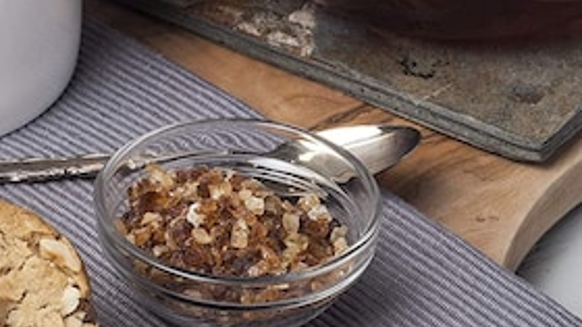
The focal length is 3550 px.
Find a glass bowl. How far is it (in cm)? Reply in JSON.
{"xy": [237, 223], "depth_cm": 92.8}
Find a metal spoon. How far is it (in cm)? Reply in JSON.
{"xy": [346, 138], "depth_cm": 98.9}
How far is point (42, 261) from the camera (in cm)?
90.4
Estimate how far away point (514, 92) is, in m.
1.01
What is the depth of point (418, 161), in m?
1.00
